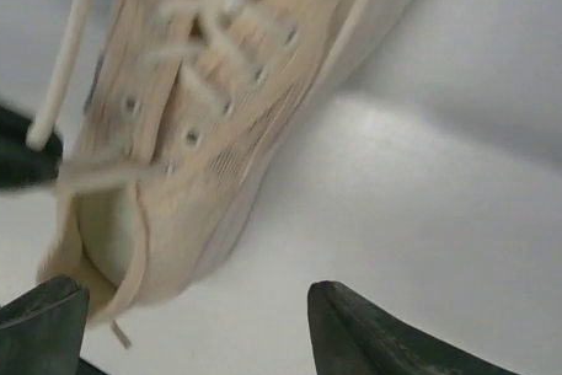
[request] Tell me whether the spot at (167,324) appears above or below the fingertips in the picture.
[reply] below
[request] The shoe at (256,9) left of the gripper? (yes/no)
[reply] no
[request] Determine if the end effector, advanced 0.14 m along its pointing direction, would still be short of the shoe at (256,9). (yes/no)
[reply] no
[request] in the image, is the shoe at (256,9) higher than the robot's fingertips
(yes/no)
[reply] yes
